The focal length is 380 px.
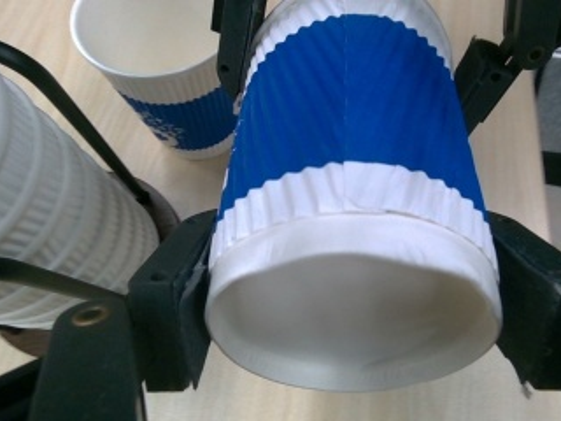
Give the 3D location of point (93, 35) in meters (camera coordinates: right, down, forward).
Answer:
(-0.091, -0.085, 0.192)

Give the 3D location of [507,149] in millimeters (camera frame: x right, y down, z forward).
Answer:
(160, -43, 256)

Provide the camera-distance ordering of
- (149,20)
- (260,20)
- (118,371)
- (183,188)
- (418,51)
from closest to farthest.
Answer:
(118,371) → (418,51) → (260,20) → (149,20) → (183,188)

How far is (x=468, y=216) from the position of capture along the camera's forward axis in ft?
0.222

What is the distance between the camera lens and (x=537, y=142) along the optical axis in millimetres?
260

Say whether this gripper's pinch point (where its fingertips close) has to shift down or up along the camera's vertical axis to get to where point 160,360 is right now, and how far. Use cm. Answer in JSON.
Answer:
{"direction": "down", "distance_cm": 2.1}

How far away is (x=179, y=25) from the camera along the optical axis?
0.226 m

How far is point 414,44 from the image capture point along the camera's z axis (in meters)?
0.088

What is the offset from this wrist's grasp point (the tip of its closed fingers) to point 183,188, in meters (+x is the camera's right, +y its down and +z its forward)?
(-0.080, -0.021, 0.136)

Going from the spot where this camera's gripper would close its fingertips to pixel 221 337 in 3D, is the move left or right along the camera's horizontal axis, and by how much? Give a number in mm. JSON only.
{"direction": "left", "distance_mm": 31}

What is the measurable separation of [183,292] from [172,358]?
0.013 m

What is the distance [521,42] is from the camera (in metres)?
0.112

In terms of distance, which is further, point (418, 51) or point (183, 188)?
point (183, 188)

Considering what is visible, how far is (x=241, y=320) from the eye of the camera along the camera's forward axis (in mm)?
79

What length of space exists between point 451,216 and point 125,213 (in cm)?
15.6

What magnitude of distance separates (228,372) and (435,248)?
0.571 feet

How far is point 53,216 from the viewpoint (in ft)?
0.419

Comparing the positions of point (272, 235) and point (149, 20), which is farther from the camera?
point (149, 20)

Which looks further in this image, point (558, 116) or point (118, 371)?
point (558, 116)

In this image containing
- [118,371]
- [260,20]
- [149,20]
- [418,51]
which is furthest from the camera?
[149,20]

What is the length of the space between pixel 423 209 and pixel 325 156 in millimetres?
19

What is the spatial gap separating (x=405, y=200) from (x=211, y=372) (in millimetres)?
178

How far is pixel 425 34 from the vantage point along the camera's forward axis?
0.092 metres

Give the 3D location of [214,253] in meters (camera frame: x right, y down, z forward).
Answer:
(-0.013, 0.008, 0.075)

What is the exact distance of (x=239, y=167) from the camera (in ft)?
0.260

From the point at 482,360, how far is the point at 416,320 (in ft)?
0.544

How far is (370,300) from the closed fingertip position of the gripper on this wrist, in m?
0.044
